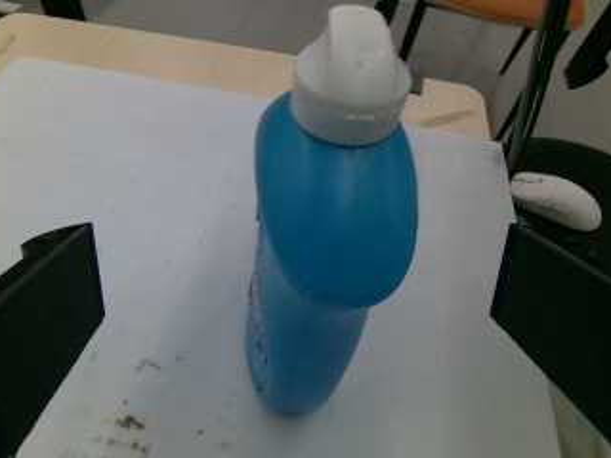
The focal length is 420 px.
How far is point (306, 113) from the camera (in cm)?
11.6
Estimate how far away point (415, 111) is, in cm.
43.2
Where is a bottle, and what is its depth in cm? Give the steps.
Location: (335, 163)
Opposite edges: (258, 206), (416, 214)
Size in pixels = √((416 − 258)² + (214 − 206)²) = 158 px
True size ≈ 4.8 cm
Distance from the camera = focal length × true size / size in pixels = 420 × 4.8 / 158 = 12.8 cm
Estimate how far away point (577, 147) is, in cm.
62.8
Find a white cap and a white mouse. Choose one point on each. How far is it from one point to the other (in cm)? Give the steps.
White cap: at (354, 77), depth ≈ 10.6 cm
White mouse: at (547, 195), depth ≈ 52.0 cm
Offset in the image plane ≈ 33.9 cm
Depth offset = 52.0 − 10.6 = 41.4 cm
Straight-line distance = √(offset in the image plane² + depth offset²) = √(33.9² + 41.4²) = 53.5 cm
